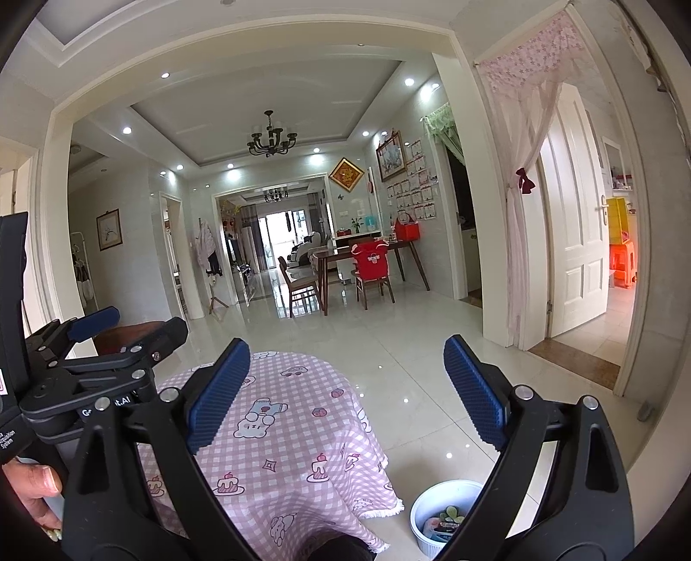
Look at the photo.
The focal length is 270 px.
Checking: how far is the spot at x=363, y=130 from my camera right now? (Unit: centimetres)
372.5 cm
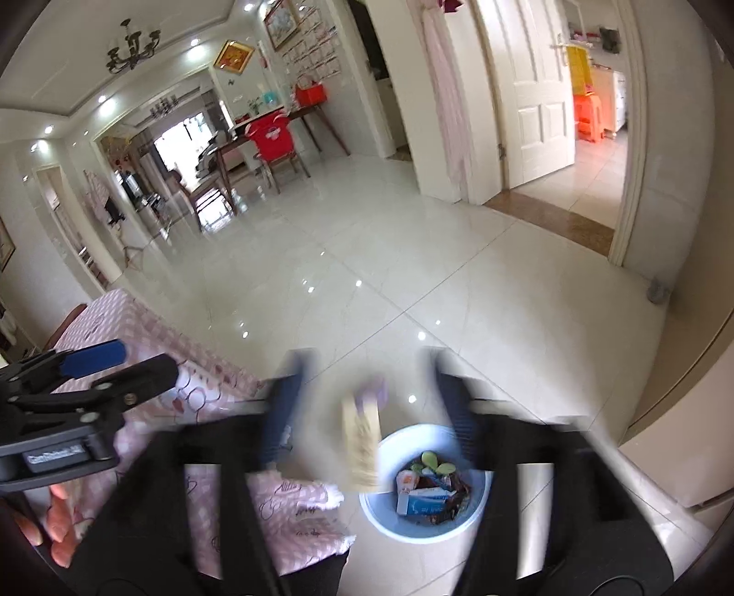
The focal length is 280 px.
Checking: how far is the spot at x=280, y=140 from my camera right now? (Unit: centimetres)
229.6 cm
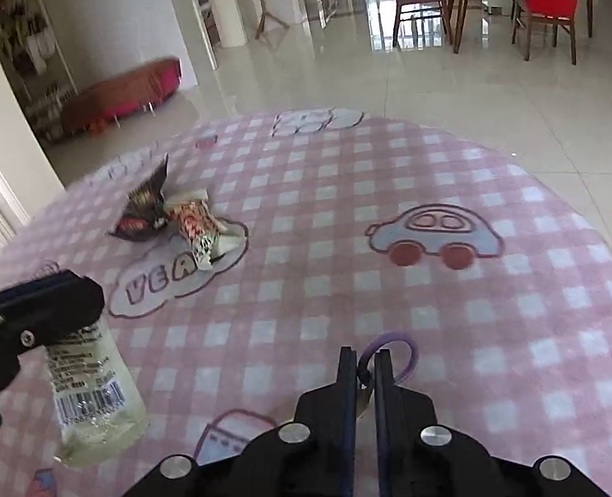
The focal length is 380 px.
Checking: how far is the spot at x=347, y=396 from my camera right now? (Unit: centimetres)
8.9 cm
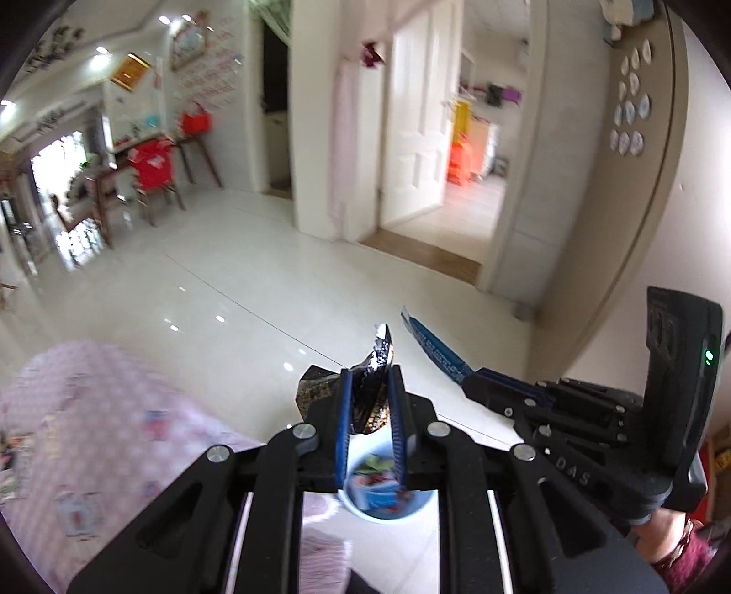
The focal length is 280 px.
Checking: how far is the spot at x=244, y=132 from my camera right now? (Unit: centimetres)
196.0 cm
